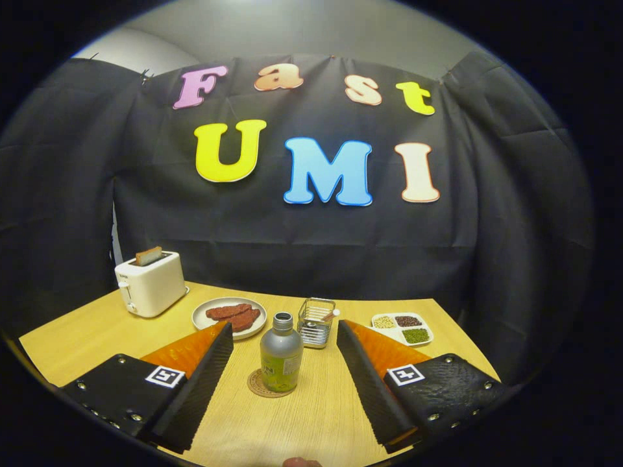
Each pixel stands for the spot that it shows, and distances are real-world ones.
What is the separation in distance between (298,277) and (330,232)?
0.226 m

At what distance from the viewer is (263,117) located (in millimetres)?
736

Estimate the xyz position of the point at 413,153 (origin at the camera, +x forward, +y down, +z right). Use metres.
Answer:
(0.708, -0.358, 0.407)

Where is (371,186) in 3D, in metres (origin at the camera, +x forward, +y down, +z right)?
(0.729, -0.194, 0.218)

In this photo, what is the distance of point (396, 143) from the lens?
71.4 cm

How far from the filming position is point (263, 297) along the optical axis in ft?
2.075

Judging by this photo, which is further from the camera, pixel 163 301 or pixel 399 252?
pixel 399 252

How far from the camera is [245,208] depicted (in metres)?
0.765

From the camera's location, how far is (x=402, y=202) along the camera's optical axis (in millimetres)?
722

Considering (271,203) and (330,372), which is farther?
(271,203)

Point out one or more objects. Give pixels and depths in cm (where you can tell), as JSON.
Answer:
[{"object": "white toaster", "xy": [152, 285], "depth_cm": 44.3}, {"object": "bottle", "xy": [281, 353], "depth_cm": 22.3}, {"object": "clear cup", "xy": [316, 323]}, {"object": "black cloth wall", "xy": [62, 194]}, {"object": "round coaster", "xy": [256, 386], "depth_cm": 26.1}, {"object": "bench", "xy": [295, 421]}]

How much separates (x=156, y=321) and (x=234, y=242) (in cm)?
44.7

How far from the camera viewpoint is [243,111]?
2.419ft

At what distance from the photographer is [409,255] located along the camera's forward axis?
728 mm

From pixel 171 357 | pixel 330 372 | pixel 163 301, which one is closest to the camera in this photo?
pixel 171 357

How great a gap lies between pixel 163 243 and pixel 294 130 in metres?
0.802

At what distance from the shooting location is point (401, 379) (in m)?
0.060

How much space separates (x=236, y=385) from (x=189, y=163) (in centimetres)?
92.0
